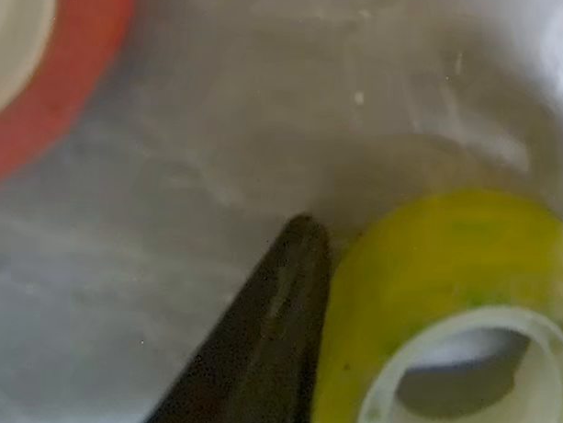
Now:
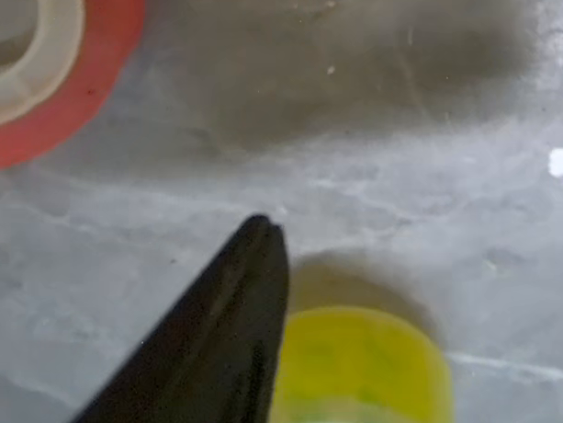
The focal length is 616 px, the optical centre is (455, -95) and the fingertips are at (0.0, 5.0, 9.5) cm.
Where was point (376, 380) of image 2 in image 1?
out of view
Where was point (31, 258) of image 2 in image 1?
out of view
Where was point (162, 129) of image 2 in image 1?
[141, 162]
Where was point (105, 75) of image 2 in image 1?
[75, 87]
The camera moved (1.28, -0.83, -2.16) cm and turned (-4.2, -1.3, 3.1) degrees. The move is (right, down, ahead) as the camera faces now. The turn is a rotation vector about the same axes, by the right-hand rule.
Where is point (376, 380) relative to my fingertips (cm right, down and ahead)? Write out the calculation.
In image 1: out of view, so can't triangulate
Estimated depth ~ 11.7 cm
Right of the camera ~ -1.5 cm
Down from the camera ~ 8.4 cm
From the fingertips = (right, down, depth) - fingertips = (-1.5, 8.4, 11.7) - (0.0, 5.0, 9.5) = (-1.5, 3.4, 2.2) cm
Between the fingers? no
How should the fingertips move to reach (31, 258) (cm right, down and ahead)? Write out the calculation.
In image 1: out of view, so can't triangulate
Estimated depth ~ 11.8 cm
Right of the camera ~ -8.1 cm
Down from the camera ~ 6.3 cm
From the fingertips = (right, down, depth) - fingertips = (-8.1, 6.3, 11.8) - (0.0, 5.0, 9.5) = (-8.1, 1.3, 2.3) cm
Between the fingers? no
